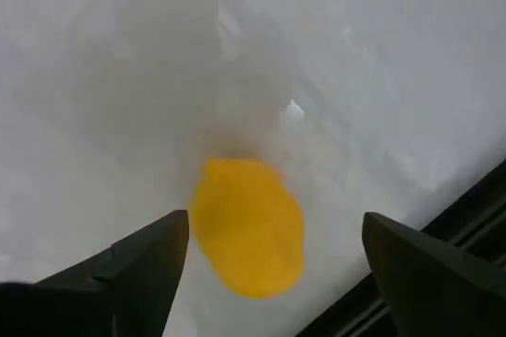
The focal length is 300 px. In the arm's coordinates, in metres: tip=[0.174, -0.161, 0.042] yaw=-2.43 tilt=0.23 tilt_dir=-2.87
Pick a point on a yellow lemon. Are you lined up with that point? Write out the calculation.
Yellow lemon: pixel (245, 219)
Going straight down, the gripper lands at: (254, 171)
Error right in the picture ≈ -0.007 m
Error up in the picture ≈ -0.017 m
Picture right, in the arm's axes = (cos(yaw), sin(yaw)) = (cos(-2.43), sin(-2.43)) = (-0.757, -0.653)
Picture up, in the arm's axes = (-sin(yaw), cos(yaw)) = (0.653, -0.757)
Move = error right × picture right + error up × picture up = -0.007 × (-0.757, -0.653) + (-0.017) × (0.653, -0.757) = (-0.006, 0.017) m
Target = tip + move = (0.174, -0.161) + (-0.006, 0.017) = (0.168, -0.144) m
Length of the move = √((-0.006)² + 0.017²) = 0.018 m
Lined up (within 0.02 m)? 0.018 < 0.02, so yes
